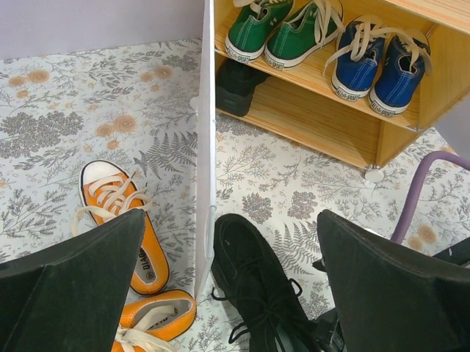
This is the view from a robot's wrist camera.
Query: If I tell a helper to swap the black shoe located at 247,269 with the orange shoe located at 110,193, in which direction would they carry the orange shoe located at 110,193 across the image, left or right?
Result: right
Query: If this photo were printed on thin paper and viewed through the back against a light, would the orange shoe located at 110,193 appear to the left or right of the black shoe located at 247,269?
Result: right
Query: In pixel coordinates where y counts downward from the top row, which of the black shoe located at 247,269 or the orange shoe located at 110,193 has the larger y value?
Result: the black shoe
